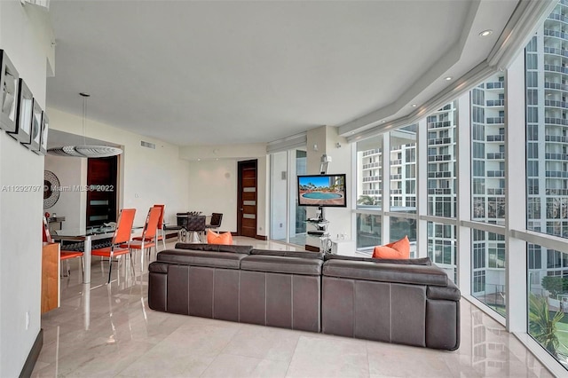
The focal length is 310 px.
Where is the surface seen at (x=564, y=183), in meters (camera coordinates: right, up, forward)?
(2.25, 0.05, 2.48)

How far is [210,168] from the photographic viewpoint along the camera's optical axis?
998 centimetres

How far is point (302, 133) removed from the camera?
761cm

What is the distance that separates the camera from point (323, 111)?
224 inches

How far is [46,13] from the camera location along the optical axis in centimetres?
261

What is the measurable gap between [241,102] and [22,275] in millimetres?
3786

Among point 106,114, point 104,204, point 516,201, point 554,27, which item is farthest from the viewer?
point 104,204

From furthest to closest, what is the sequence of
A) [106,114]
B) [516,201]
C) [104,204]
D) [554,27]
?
[104,204], [106,114], [516,201], [554,27]

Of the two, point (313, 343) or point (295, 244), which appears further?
point (295, 244)

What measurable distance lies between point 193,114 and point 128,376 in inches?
183

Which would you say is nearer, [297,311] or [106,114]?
[297,311]

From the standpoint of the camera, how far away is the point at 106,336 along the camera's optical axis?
9.22 ft

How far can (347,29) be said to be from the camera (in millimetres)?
2867

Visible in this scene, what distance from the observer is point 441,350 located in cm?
261

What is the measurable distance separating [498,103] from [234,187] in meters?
7.42

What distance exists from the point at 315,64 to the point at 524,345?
3.46 m

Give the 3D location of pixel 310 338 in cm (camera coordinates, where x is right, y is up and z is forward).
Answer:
(24, -135, 279)

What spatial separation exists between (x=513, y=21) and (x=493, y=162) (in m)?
1.69

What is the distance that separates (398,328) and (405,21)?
270cm

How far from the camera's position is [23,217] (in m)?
2.08

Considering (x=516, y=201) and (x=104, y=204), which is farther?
(x=104, y=204)

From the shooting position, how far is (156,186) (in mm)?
8398

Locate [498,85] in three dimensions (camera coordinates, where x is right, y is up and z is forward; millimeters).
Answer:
(2494, 1203, 3590)
